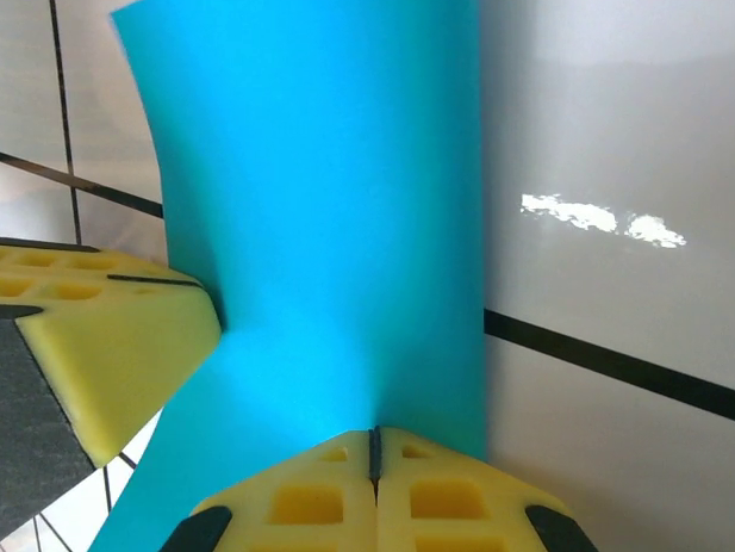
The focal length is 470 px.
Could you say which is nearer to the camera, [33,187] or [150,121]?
[150,121]

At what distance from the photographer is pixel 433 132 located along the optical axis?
0.226 feet

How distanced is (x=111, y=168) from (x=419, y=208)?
10.5cm

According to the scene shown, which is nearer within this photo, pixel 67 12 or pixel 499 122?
pixel 499 122

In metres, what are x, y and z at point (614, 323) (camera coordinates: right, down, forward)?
(0.034, 0.007, 0.064)

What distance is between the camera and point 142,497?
0.162m

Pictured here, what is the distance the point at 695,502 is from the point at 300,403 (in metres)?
0.073

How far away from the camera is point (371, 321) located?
0.086 metres

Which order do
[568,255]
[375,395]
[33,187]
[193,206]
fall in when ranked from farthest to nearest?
[33,187]
[193,206]
[375,395]
[568,255]

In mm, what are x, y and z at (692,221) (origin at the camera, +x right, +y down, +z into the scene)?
(40, -7, 57)

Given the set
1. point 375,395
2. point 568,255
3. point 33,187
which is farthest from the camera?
point 33,187

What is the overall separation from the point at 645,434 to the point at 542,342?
0.018 meters

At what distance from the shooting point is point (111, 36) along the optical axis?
0.121m

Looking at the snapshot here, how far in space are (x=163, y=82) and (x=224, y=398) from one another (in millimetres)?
79

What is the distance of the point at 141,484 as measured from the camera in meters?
0.161

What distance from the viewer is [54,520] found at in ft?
0.822

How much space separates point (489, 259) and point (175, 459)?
12.2cm

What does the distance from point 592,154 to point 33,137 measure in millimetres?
179

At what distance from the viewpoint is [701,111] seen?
5.4 cm

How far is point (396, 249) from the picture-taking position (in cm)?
7.8

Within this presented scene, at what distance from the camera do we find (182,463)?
0.143 metres

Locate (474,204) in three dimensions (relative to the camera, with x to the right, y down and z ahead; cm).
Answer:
(1.6, -1.1, 7.0)

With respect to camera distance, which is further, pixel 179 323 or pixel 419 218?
pixel 179 323
